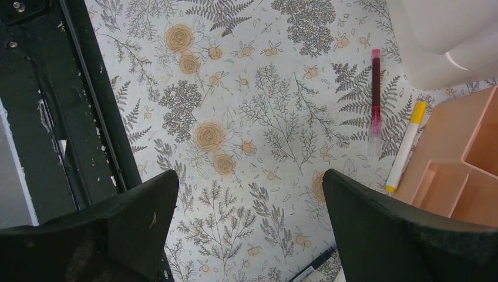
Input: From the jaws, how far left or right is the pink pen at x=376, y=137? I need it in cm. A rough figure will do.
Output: 16 right
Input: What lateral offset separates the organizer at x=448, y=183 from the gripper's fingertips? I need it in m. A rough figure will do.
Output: 0.22 right
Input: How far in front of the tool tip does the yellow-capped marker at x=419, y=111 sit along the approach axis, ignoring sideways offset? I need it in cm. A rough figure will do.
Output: 16
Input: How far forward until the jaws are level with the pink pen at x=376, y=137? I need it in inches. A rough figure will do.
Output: 5
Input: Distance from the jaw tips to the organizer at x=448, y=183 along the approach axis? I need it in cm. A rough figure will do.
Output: 6
